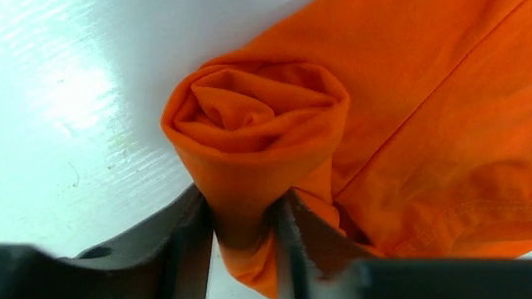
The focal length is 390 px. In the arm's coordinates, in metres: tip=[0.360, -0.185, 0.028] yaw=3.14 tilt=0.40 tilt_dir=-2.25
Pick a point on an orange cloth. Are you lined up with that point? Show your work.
Orange cloth: pixel (410, 100)
Spot straight below the gripper: (244, 183)
Error right in the image ~ 0.072 m
Error up in the image ~ 0.023 m
Image right, in the arm's axes = (cos(yaw), sin(yaw)) = (cos(3.14), sin(3.14)) = (-1.000, 0.002)
Image up, in the arm's axes = (-sin(yaw), cos(yaw)) = (-0.002, -1.000)
Move = error right * image right + error up * image up = 0.072 * (-1.000, 0.002) + 0.023 * (-0.002, -1.000) = (-0.072, -0.023) m
New position = tip + move = (0.360, -0.185) + (-0.072, -0.023) = (0.288, -0.208) m
Distance to move = sqrt((-0.072)**2 + (-0.023)**2) = 0.076 m
Lined up (within 0.02 m)? 0.076 >= 0.02, so no
